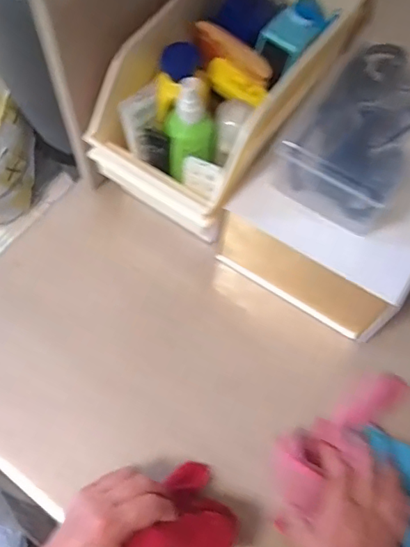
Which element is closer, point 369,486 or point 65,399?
point 369,486

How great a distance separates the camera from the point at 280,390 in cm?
53.4

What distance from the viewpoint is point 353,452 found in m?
0.45

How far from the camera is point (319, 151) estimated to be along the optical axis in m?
0.47

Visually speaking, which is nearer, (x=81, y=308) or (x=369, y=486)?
(x=369, y=486)

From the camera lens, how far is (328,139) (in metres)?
0.47

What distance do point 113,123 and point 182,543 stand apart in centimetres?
39.4

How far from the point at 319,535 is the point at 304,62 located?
417 millimetres

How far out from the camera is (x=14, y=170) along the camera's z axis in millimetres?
825

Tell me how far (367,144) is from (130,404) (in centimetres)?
36.0

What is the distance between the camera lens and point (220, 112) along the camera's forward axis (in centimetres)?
46.1

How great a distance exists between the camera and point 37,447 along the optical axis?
47.5cm

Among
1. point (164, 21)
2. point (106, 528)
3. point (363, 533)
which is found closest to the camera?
point (106, 528)

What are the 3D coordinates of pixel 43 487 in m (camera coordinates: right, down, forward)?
(-0.167, 0.221, 0.466)

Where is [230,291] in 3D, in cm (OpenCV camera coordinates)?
(2.8, 2.2, 55.7)

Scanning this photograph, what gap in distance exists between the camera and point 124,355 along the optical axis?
1.708 ft

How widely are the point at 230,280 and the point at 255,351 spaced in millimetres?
86

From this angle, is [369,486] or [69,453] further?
[69,453]

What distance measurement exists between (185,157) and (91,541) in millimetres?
355

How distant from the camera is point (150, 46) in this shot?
472mm

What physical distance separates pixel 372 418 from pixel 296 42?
395mm

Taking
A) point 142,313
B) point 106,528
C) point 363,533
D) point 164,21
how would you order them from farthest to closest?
point 142,313 > point 164,21 > point 363,533 > point 106,528

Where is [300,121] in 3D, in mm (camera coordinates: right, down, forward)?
(88, -140, 467)
